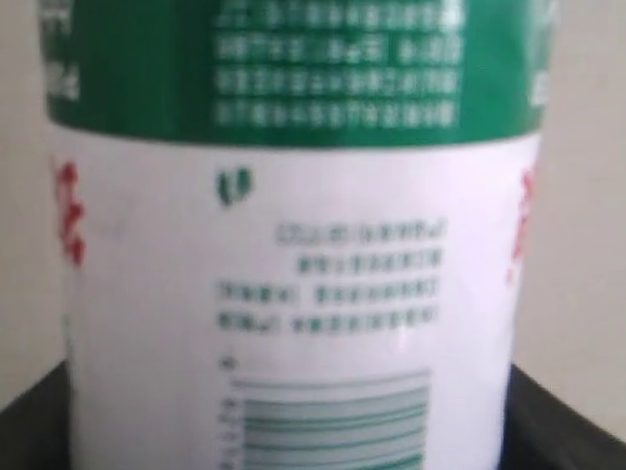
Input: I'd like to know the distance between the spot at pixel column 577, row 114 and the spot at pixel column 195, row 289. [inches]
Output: 4
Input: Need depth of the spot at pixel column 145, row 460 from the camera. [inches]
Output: 3
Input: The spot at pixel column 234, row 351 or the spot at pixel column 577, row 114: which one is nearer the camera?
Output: spot at pixel column 234, row 351
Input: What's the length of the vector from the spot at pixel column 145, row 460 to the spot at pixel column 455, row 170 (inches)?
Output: 2
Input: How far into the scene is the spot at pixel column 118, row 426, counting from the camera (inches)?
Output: 3
